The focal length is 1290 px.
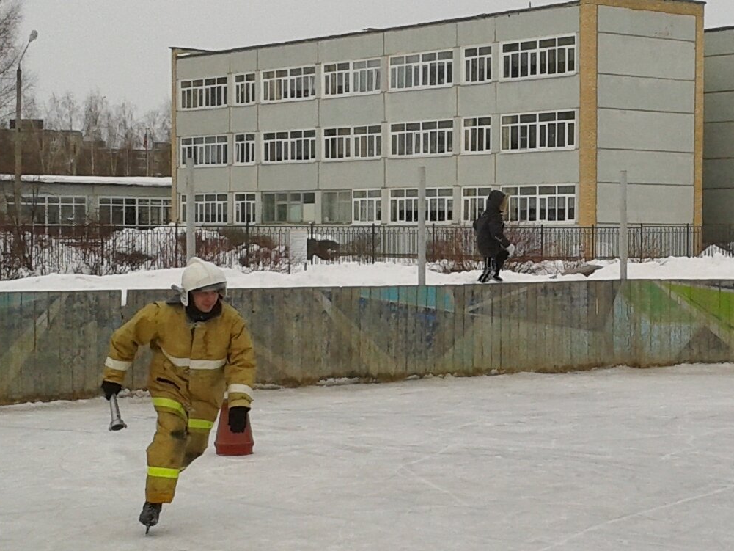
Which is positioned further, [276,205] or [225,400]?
[276,205]

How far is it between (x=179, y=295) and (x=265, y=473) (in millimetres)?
2405

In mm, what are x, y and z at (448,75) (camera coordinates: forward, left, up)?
(56816, -3586, 8787)

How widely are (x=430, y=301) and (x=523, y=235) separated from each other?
904 inches

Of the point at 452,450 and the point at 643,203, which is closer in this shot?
the point at 452,450

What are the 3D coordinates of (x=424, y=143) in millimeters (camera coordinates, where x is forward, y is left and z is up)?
(58043, -2607, 5939)

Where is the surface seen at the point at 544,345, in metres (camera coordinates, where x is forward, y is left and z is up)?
(17.71, -2.44, -0.97)

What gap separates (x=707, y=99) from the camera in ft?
201

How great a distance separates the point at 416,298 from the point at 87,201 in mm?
64554

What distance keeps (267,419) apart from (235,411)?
5455mm

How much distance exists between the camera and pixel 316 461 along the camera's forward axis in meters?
10.8

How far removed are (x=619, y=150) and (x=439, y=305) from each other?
3754 centimetres

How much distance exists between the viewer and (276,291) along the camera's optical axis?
15.9m

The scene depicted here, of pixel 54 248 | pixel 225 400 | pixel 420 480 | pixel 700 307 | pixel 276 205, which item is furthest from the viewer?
pixel 276 205

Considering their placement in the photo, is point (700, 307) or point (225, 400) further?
point (700, 307)

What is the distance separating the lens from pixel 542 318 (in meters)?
17.8

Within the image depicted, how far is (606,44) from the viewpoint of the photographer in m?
52.6

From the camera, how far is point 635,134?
53.4 m

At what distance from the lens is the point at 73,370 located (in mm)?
14543

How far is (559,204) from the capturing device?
53686 mm

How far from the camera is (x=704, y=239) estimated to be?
56.2 m

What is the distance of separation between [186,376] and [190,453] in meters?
0.54

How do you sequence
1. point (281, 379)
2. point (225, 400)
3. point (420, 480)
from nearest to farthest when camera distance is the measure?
point (420, 480) < point (225, 400) < point (281, 379)
